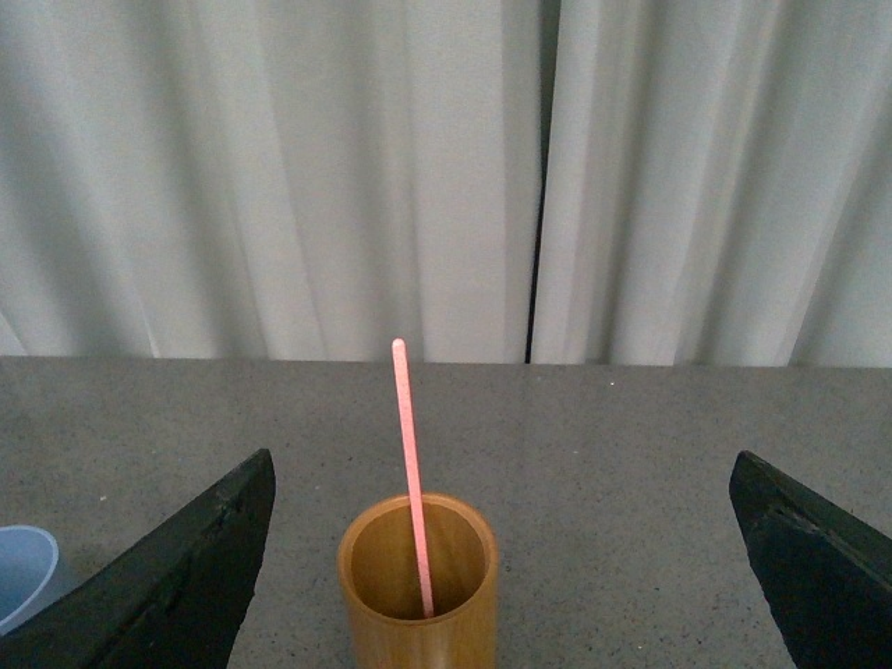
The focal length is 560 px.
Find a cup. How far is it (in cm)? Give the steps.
Location: (395, 637)
Endpoints: (340, 581), (495, 581)
Size in the image = 495 − 340 = 155 px
Real size ≈ 7.5 cm
Distance from the camera = focal length × real size ÷ size in the image = 560 × 7.5 ÷ 155 = 27.1 cm
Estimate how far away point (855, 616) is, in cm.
7.3
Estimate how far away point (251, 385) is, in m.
0.64
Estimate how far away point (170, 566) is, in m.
0.07
